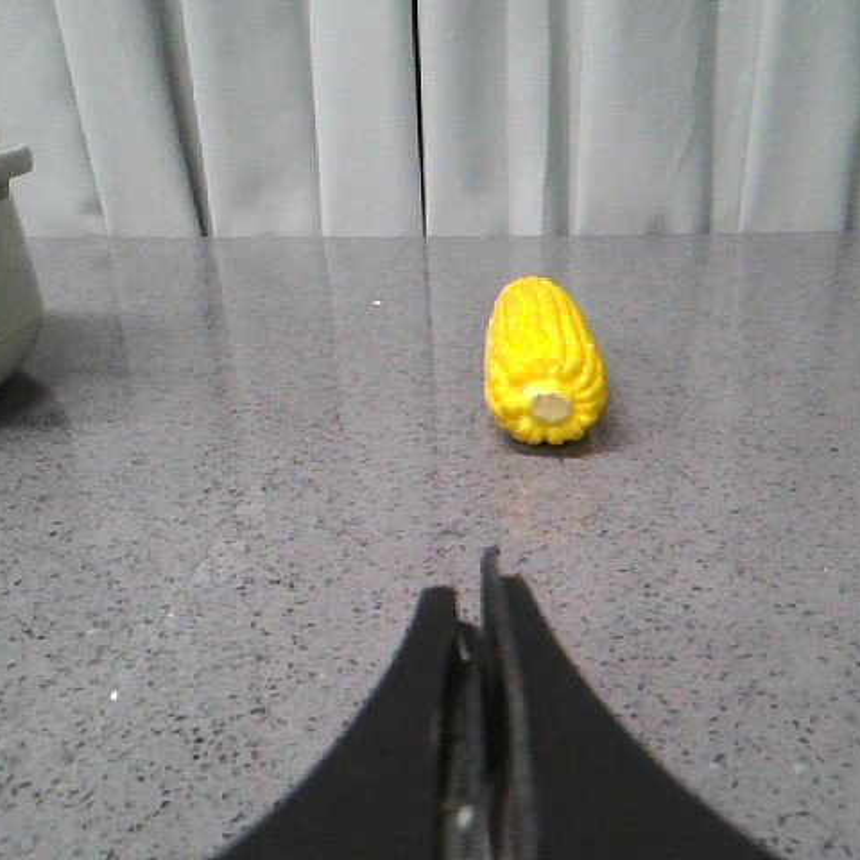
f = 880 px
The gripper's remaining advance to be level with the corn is 24.8 centimetres.
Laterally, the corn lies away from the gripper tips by 2.9 centimetres to the right.
